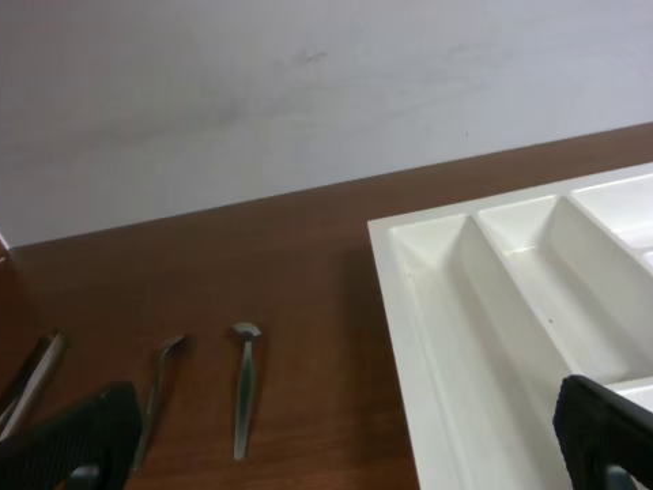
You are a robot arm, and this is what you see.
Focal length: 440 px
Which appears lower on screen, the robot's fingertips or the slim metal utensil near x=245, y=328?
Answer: The robot's fingertips
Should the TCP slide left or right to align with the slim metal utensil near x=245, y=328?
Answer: Left
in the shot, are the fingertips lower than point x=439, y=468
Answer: No
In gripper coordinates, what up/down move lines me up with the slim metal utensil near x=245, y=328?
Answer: 166 millimetres down
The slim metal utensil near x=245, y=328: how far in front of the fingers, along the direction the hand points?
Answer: 248 millimetres
